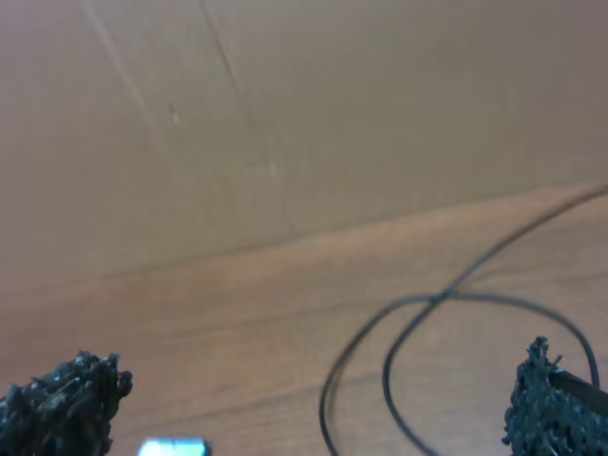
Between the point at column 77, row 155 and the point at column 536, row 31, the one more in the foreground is the point at column 536, row 31.
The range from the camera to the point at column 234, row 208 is 62.4 cm.
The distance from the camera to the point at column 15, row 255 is 76.1 cm.
